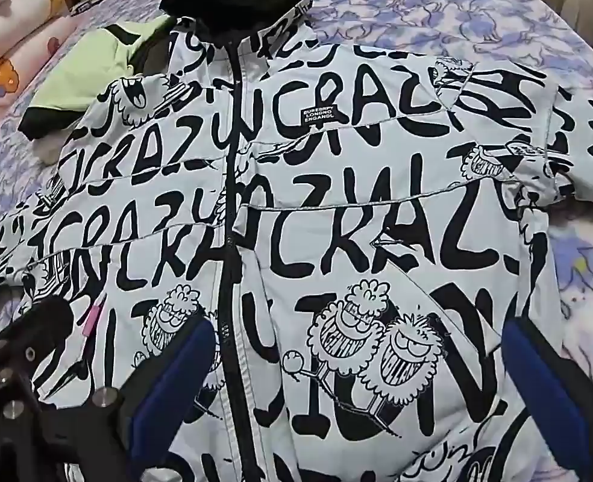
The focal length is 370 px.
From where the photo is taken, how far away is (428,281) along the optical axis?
270mm

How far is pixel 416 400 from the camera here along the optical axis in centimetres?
22.8

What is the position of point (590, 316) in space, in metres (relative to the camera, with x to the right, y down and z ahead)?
(0.236, 0.069, 0.228)

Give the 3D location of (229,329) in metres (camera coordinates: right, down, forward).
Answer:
(-0.055, 0.071, 0.288)

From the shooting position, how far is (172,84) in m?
0.50

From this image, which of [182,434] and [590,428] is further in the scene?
[182,434]

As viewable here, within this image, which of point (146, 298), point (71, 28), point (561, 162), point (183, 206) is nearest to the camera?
point (561, 162)

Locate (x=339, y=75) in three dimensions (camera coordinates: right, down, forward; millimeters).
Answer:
(52, -221, 455)

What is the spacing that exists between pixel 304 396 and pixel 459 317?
128mm

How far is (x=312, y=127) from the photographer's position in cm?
42.0

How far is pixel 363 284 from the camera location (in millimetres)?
285

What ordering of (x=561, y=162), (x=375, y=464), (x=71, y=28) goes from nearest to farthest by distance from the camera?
1. (x=375, y=464)
2. (x=561, y=162)
3. (x=71, y=28)

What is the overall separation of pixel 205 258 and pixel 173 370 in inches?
10.43

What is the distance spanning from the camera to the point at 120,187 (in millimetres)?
453

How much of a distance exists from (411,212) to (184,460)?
0.965 ft

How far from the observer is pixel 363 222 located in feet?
1.12

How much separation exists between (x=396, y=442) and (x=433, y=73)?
0.42m

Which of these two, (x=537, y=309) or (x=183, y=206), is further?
(x=183, y=206)

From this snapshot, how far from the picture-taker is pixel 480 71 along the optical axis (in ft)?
1.26

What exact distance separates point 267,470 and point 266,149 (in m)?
0.34

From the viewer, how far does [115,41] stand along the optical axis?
60.4 centimetres

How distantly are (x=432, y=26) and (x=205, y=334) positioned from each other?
59.2 cm

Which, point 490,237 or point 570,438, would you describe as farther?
point 490,237
